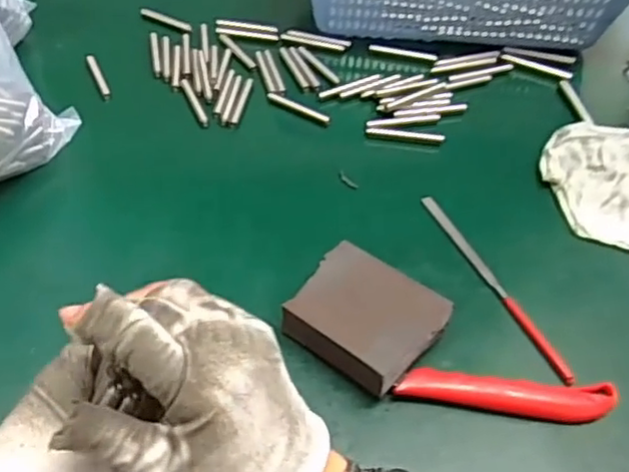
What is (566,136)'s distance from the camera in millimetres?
518

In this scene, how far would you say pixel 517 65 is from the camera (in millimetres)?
600

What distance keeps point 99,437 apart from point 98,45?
17.60 inches

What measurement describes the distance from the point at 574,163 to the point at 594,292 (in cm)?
10.2

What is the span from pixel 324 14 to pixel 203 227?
246 millimetres

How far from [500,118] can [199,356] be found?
1.256 ft

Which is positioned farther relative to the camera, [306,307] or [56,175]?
[56,175]

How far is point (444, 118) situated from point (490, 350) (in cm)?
21.2

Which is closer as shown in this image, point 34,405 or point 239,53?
point 34,405

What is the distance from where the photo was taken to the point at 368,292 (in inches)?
15.34

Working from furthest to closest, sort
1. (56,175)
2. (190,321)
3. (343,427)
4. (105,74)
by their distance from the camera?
(105,74)
(56,175)
(343,427)
(190,321)

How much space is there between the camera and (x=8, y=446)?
0.859 feet

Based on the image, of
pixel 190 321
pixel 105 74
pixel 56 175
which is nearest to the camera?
pixel 190 321

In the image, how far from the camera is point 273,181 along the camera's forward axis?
499mm

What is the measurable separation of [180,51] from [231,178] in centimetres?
16.3

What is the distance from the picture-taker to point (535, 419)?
382 millimetres

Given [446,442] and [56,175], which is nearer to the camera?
[446,442]

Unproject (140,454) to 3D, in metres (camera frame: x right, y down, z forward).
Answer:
(-0.071, 0.089, 0.250)

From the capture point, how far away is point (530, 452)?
0.373 m

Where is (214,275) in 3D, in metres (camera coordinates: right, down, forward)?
(-0.070, 0.027, 0.438)

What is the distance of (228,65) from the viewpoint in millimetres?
576

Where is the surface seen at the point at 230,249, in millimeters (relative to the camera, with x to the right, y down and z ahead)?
(-61, 10, 455)

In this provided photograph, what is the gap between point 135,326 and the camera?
24.6 centimetres
